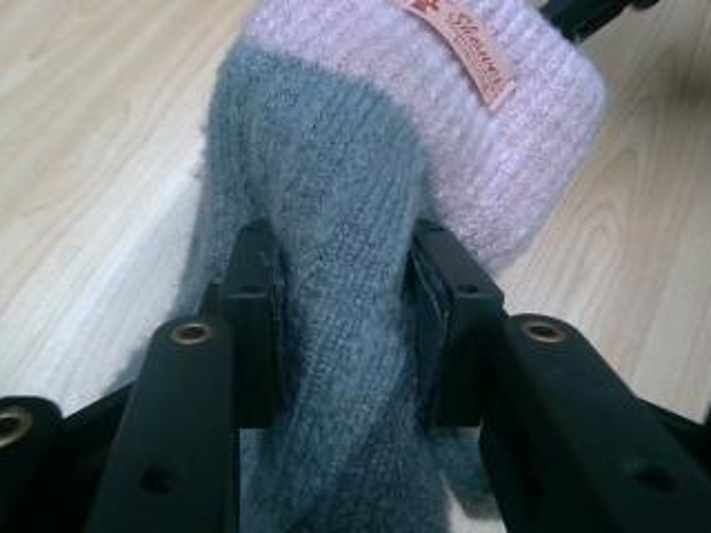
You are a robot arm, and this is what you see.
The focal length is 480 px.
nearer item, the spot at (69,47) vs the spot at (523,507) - the spot at (523,507)
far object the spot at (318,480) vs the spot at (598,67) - the spot at (598,67)
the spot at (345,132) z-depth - 9.7cm
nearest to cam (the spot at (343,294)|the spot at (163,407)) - the spot at (163,407)
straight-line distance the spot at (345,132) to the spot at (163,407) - 6.3cm
